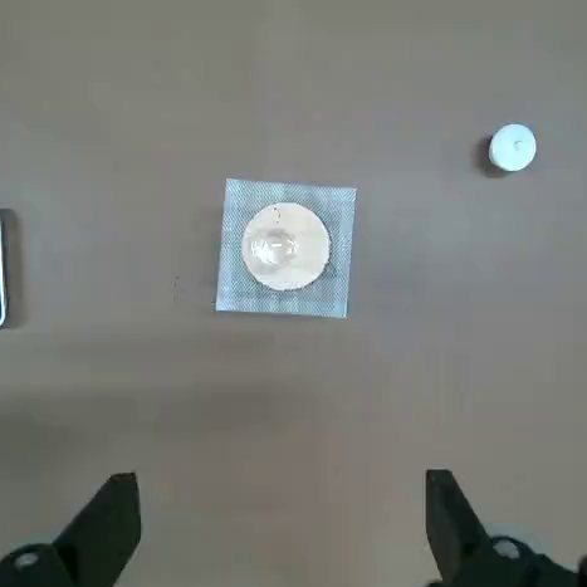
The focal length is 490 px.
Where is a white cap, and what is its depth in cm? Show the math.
Pixel: (510, 153)
Edges: (489, 148), (536, 148)
Apparent size = 536 - 489 = 47 px
Physical size ≈ 5.2 cm
Depth = focal length · physical size / apparent size = 490 · 5.2 / 47 = 54.2 cm
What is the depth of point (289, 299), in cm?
46.9
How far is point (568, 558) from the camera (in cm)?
61.8
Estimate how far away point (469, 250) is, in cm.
59.2
